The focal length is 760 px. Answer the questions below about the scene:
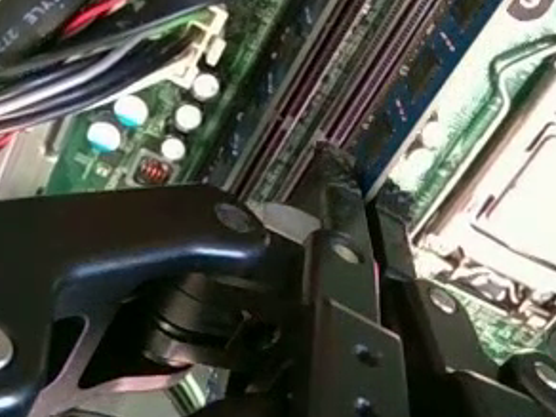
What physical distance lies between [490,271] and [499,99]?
49 millimetres

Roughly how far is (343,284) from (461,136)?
0.091 m

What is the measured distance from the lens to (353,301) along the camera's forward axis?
4.23 inches

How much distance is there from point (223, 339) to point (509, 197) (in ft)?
0.361

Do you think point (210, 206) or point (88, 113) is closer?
point (210, 206)

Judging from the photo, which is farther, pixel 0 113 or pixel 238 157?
pixel 238 157

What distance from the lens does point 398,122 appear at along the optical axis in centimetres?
16.6

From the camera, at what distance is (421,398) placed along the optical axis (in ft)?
0.343

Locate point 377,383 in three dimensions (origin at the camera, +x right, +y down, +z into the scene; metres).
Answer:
(0.012, 0.021, 0.087)

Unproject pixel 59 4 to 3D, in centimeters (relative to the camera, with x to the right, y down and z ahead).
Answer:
(-3.3, -3.1, 11.7)

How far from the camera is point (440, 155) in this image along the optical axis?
0.631ft

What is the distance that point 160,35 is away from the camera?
0.144 m

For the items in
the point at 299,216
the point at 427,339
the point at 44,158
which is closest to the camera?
the point at 427,339

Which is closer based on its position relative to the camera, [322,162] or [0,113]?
[0,113]

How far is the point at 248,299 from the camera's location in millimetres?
109

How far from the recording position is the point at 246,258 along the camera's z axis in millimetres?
110

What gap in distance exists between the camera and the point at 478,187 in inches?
7.58

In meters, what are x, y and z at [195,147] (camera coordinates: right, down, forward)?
(-0.020, -0.014, 0.183)

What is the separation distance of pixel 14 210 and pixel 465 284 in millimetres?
146

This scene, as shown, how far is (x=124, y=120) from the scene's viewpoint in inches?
7.08

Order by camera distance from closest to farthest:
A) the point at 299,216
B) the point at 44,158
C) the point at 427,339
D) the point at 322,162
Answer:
the point at 427,339 → the point at 299,216 → the point at 322,162 → the point at 44,158

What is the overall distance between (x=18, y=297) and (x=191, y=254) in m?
0.029

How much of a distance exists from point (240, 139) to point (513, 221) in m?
0.076
